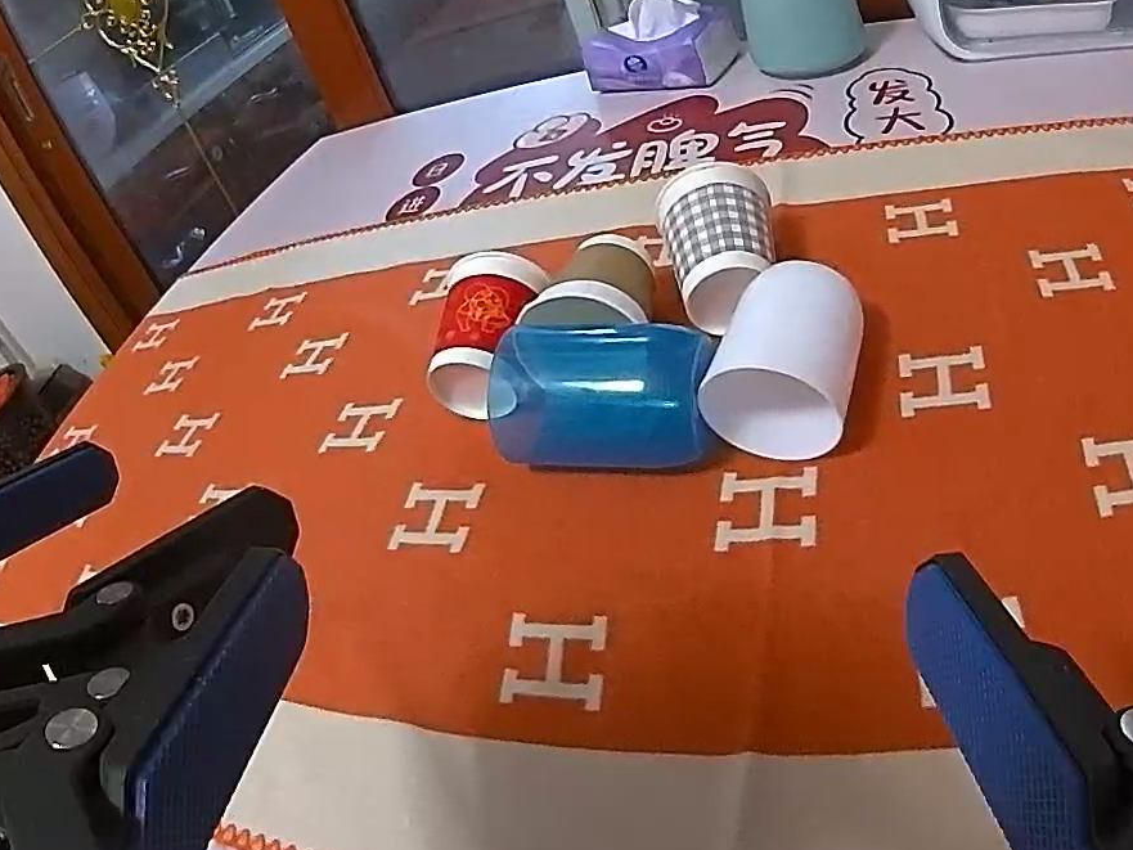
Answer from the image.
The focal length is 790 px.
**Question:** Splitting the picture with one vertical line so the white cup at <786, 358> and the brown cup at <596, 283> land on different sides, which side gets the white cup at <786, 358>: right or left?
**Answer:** right

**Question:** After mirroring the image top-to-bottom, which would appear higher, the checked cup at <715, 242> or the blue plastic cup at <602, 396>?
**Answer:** the blue plastic cup

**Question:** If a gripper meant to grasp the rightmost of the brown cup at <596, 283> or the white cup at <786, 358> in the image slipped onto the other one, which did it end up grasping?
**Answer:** the brown cup

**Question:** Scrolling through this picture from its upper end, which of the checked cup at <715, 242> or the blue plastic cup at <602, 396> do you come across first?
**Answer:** the checked cup

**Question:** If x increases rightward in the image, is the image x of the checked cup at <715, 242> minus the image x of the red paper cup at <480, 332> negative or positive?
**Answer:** positive

